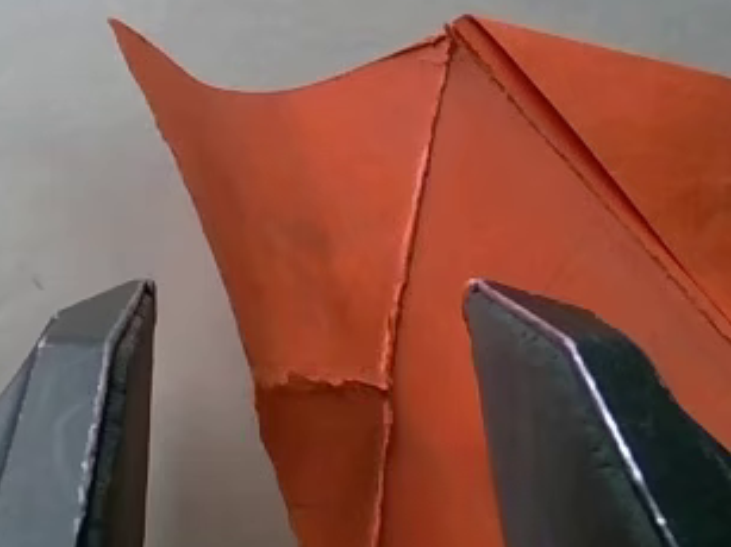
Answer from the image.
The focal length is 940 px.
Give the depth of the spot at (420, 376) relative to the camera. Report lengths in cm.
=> 10.9cm
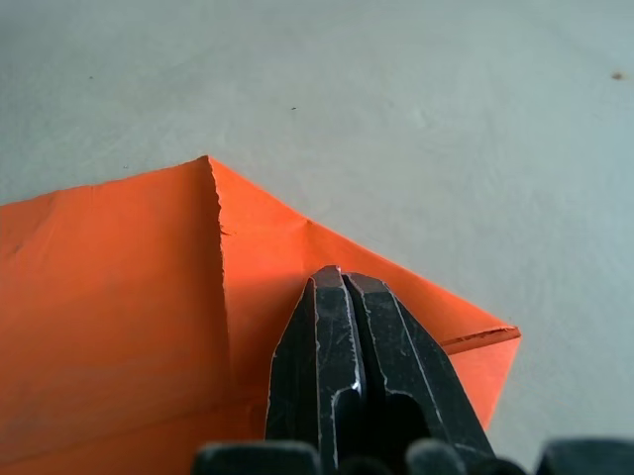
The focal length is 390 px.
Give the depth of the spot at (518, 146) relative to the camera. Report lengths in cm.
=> 13.3cm
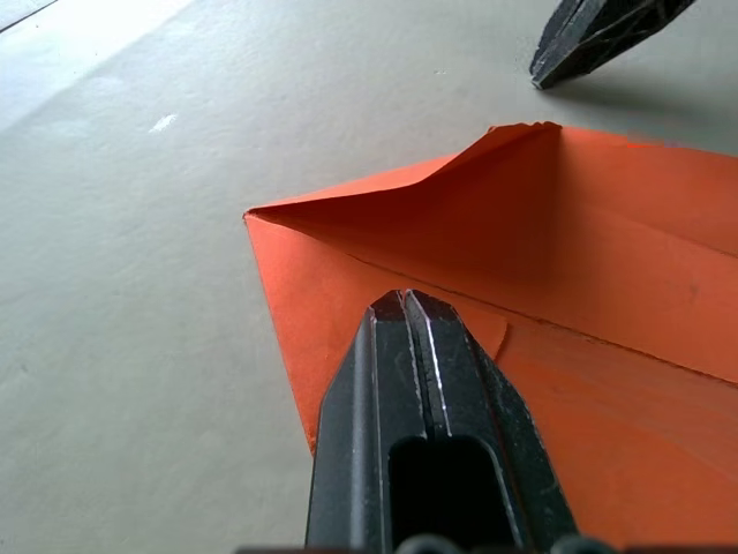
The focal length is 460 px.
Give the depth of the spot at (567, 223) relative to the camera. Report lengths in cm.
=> 12.1cm
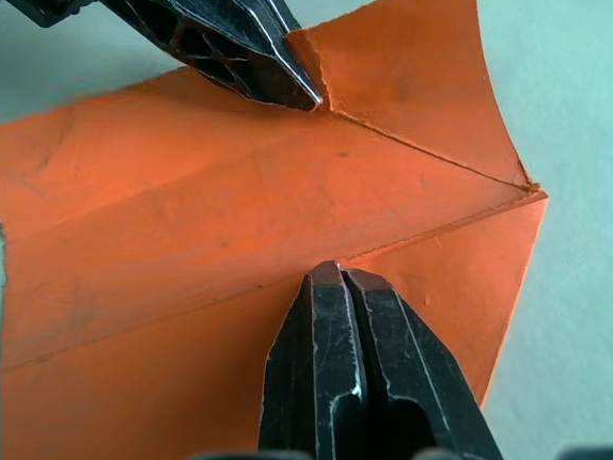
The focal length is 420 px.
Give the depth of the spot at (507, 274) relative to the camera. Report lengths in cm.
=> 10.3cm
